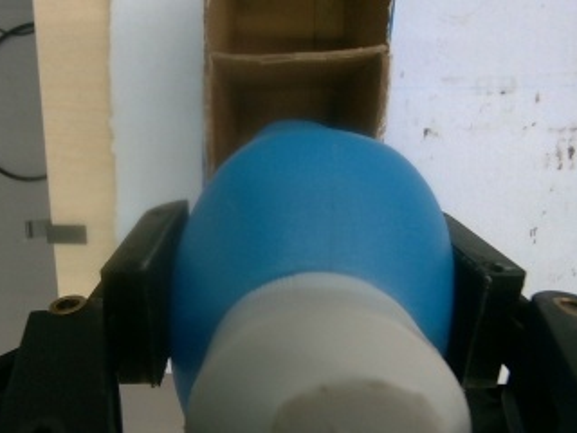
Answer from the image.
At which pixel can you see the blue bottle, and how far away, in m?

(314, 224), 0.07m

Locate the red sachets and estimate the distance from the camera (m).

No red sachets in view, so I can't say.

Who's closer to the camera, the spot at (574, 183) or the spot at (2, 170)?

The spot at (574, 183).

